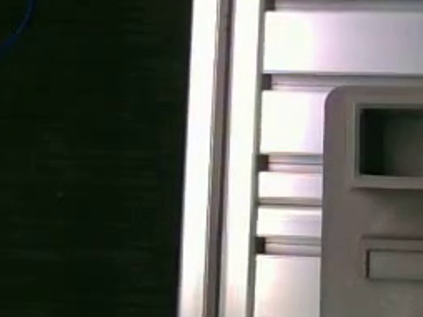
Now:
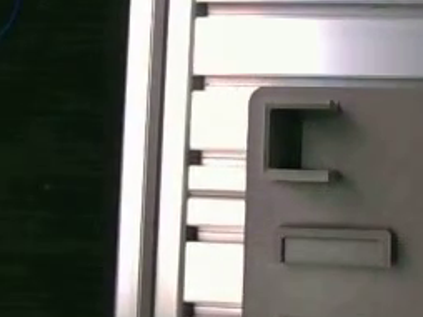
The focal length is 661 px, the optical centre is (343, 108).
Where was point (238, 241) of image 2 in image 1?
[314, 253]
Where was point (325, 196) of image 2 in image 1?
[410, 205]
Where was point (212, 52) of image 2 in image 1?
[284, 48]
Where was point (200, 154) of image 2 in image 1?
[268, 159]
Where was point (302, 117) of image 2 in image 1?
[386, 119]
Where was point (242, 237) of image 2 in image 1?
[318, 250]
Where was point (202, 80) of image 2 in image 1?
[270, 79]
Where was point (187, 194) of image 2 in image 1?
[256, 202]
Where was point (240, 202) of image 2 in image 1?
[316, 211]
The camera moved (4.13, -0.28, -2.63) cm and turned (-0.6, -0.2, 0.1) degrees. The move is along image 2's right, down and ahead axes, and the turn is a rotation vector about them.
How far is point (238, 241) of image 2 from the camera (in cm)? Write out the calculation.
Match in image 1: (314, 253)
Lens distortion: small
Without the rotation = (314, 253) rotated by (0.6, 0.2, -0.1) degrees = (317, 246)
Shift in x = 317 - 238 = 79 px
Pixels from centre = 317 - 343 = -26 px
Depth = (focal length × move right - pixels from centre × move ahead) / shift = (661 × 4.13 - (-26) × (-2.63)) / 79 = (2729.93 - 68.38) / 79 = 2661.55 / 79 = 33.7 cm
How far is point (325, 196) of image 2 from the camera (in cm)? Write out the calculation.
Match in image 1: (410, 205)
Lens distortion: small
Without the rotation = (410, 205) rotated by (0.6, 0.2, -0.1) degrees = (412, 198)
Shift in x = 412 - 325 = 87 px
Pixels from centre = 412 - 343 = 69 px
Depth = (focal length × move right - pixels from centre × move ahead) / shift = (661 × 4.13 - 69 × (-2.63)) / 87 = (2729.93 - (-181.47)) / 87 = 2911.4 / 87 = 33.5 cm
